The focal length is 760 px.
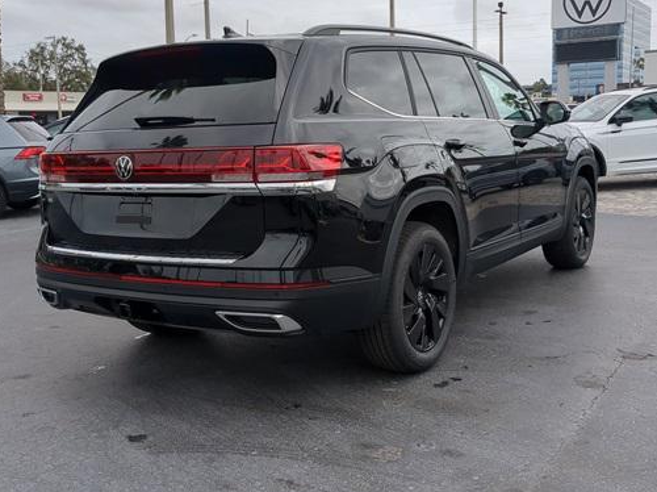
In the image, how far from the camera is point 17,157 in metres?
11.6

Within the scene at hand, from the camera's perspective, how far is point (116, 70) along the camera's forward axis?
410 cm

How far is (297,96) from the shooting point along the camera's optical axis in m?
3.46

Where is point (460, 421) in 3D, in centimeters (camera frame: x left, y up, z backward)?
(-61, -81, -356)

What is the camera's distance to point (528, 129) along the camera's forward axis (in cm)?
556

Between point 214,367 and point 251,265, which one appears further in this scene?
point 214,367

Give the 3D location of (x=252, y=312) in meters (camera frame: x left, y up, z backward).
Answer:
(0.33, -0.29, -3.29)

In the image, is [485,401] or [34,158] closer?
[485,401]

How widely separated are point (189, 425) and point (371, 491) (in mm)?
1033

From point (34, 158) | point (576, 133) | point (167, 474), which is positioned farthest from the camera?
point (34, 158)

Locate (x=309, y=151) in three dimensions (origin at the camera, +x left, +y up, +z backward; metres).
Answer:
(0.08, 0.41, -3.31)

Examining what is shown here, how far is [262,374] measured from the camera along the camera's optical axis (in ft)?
14.0

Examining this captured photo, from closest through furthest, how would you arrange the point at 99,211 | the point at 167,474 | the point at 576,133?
the point at 167,474, the point at 99,211, the point at 576,133

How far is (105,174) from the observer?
12.1 feet

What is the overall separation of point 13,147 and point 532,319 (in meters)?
9.21

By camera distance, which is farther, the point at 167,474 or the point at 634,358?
the point at 634,358

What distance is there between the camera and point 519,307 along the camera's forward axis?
5.60 metres

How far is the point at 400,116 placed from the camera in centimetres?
401

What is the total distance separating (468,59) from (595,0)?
106ft

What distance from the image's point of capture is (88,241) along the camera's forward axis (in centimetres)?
380

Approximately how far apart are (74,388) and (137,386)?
34 cm

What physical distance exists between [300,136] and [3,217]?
9980mm

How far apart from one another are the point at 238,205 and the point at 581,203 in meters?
4.26
